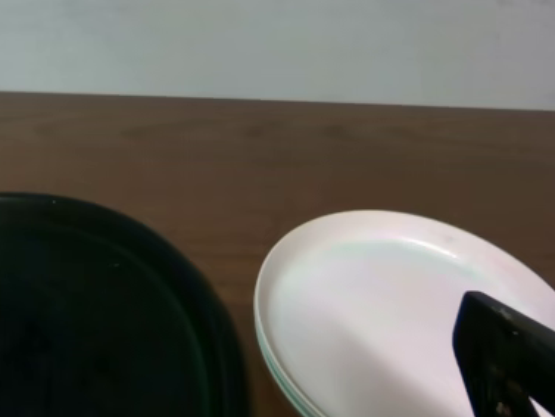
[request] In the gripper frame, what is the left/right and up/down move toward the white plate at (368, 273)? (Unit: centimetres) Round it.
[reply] 11 centimetres to the right, then 14 centimetres down
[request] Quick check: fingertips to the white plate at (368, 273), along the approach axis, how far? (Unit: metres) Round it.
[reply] 0.20 metres
